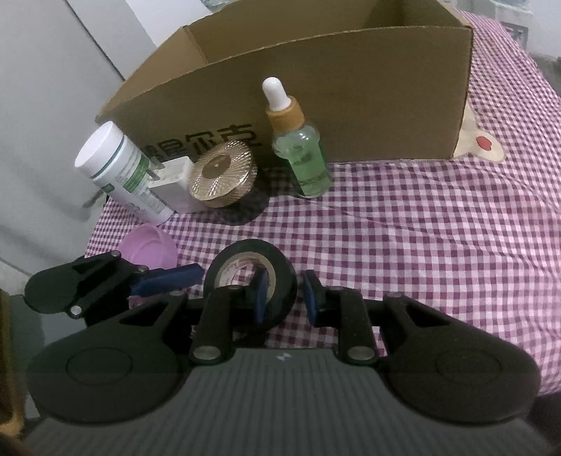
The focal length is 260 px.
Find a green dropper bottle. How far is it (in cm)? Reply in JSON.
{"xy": [295, 138], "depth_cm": 17.3}
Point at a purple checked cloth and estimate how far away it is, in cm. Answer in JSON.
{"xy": [464, 236], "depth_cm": 15.6}
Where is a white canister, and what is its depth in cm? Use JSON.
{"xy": [109, 159], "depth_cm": 18.8}
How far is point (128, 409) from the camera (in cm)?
3.5
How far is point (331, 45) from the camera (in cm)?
13.0
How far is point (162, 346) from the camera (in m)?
0.057
